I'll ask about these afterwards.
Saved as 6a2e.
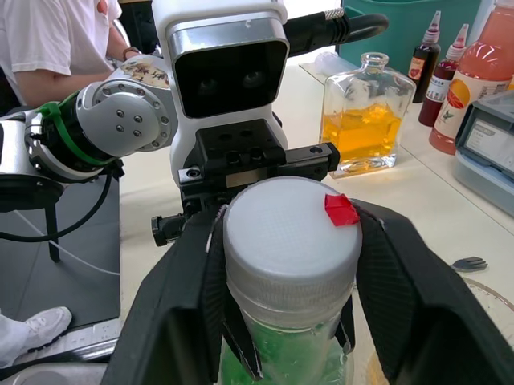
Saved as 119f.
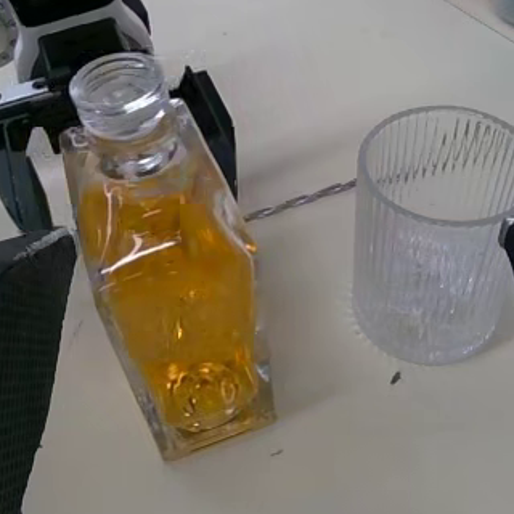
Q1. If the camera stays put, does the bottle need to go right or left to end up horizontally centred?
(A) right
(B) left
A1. (A) right

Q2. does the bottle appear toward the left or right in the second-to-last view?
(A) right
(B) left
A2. (A) right

